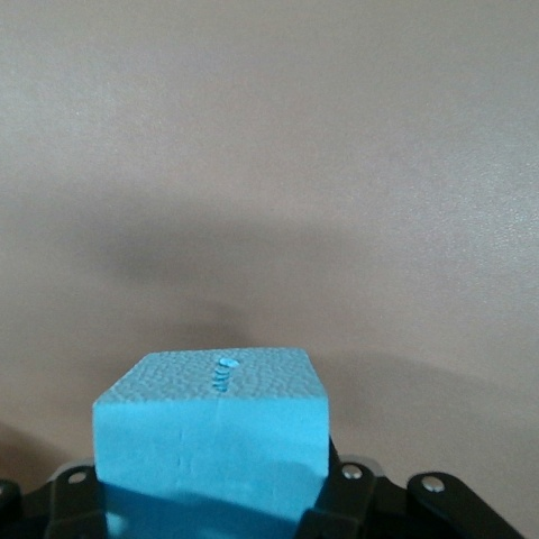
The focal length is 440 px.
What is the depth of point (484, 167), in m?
0.206
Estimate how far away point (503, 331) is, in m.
0.212
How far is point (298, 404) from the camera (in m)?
0.100
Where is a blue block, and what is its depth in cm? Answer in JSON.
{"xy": [212, 437], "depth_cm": 10.1}
